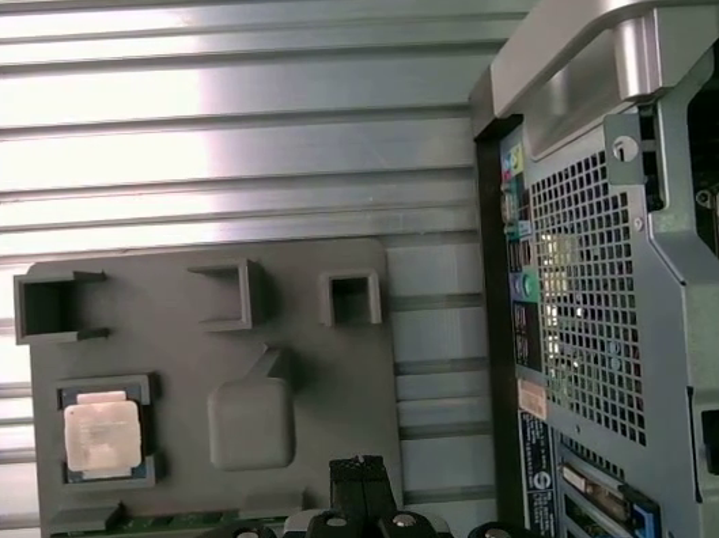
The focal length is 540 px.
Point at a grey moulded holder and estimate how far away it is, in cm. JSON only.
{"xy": [348, 292], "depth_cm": 31.8}
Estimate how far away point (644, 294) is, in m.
0.184
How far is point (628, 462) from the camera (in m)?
0.201
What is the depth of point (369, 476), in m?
0.147
